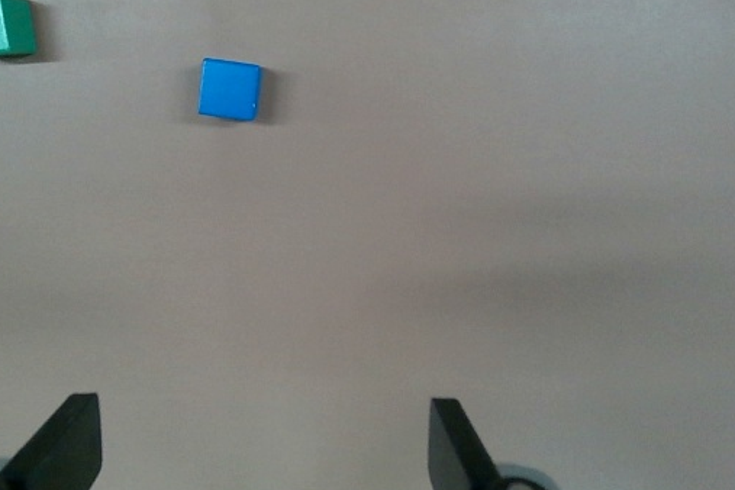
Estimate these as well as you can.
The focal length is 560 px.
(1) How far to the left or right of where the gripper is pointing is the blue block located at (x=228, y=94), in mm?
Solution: 57 mm to the left
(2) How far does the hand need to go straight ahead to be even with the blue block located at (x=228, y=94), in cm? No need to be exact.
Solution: ~35 cm
